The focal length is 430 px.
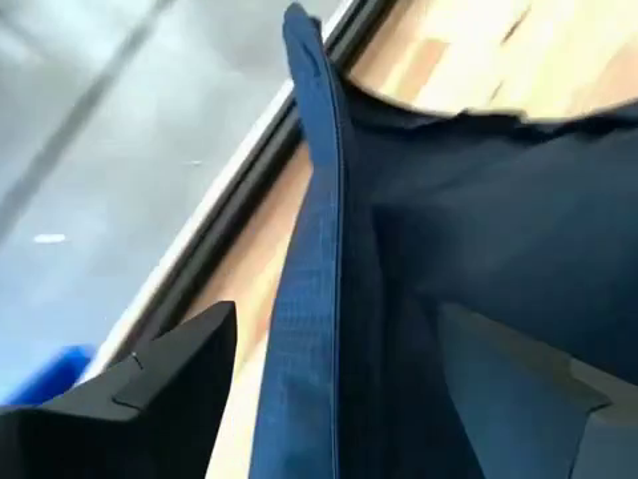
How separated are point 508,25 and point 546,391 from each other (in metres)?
0.286

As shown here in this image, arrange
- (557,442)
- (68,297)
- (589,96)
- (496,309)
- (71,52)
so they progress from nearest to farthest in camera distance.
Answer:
(557,442), (496,309), (589,96), (68,297), (71,52)

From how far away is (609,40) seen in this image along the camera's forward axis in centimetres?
26.0

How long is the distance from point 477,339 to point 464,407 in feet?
0.054

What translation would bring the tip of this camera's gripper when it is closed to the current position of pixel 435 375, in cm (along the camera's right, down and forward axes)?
(4.2, 3.6, 6.8)

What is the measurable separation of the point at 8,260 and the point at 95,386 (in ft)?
6.836

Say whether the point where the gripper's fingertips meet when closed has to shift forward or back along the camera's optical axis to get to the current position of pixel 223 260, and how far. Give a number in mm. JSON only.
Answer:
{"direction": "forward", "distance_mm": 176}

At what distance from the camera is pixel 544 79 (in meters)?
0.264

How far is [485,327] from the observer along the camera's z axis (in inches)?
3.46

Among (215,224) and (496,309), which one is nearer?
(496,309)

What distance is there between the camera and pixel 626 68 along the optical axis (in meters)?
0.250

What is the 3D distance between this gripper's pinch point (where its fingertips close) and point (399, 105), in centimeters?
19.7

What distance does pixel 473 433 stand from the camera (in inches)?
3.46

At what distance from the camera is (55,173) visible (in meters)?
1.827

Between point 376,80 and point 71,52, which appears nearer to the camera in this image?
point 376,80

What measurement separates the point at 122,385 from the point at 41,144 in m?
2.294

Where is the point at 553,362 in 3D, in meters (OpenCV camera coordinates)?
(0.039, 0.020, 0.073)

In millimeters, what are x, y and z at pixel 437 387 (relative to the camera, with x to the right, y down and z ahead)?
(48, 60, 176)

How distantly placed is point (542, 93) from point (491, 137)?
0.162 ft

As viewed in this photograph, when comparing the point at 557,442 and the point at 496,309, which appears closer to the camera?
the point at 557,442

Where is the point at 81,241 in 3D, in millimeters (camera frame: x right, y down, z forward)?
(-929, 8, 1639)

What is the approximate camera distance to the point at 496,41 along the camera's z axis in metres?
0.283

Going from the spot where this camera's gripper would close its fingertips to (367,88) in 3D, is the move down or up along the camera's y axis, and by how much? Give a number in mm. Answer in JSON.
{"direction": "up", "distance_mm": 124}

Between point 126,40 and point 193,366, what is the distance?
2.338 metres

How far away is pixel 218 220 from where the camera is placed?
28.1cm

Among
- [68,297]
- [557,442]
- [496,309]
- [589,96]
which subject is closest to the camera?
[557,442]

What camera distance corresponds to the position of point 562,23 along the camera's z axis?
0.273 metres
